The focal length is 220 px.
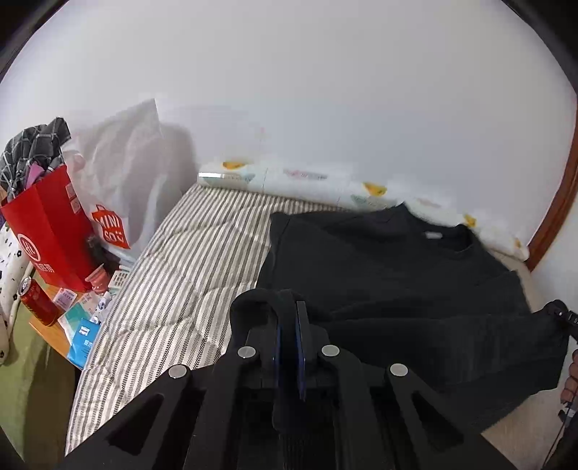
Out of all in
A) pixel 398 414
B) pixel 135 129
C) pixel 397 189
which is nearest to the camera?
pixel 398 414

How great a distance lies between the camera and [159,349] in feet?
0.55

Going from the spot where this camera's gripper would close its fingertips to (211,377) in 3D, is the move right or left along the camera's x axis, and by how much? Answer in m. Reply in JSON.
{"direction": "left", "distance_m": 0.024}

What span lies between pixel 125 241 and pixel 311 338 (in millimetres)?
403

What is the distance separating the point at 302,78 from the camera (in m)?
0.27

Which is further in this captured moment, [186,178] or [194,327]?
[186,178]

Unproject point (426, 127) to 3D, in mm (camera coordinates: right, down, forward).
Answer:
(247, -216, 289)

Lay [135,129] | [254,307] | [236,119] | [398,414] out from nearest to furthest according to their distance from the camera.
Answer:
[398,414] < [254,307] < [135,129] < [236,119]

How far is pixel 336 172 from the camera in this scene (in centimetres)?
36.8

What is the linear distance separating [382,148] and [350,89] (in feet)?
0.38

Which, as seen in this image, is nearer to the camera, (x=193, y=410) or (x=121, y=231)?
(x=193, y=410)

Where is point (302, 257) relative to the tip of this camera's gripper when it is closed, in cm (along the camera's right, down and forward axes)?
(1.8, -2.6, 10.3)

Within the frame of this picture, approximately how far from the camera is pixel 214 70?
0.868 ft

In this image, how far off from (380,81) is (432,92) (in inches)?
3.97

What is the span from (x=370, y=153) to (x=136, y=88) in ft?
1.52

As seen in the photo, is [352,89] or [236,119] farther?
[236,119]

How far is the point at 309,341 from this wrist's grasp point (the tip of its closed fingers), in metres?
0.05

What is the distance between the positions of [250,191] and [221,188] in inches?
2.06

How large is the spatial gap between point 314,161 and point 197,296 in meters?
0.29

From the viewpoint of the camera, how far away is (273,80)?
0.28m

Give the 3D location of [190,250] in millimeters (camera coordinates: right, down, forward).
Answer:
(-117, 0, 258)

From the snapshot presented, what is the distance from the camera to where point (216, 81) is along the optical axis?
0.913 feet

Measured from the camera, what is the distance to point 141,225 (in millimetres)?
343

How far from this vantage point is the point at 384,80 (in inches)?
9.98

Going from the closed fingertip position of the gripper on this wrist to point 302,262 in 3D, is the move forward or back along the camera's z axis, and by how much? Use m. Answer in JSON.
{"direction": "forward", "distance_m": 0.100}

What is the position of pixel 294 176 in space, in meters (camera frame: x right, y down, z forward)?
(0.015, -0.119, 0.349)

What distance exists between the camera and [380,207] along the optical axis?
347 millimetres
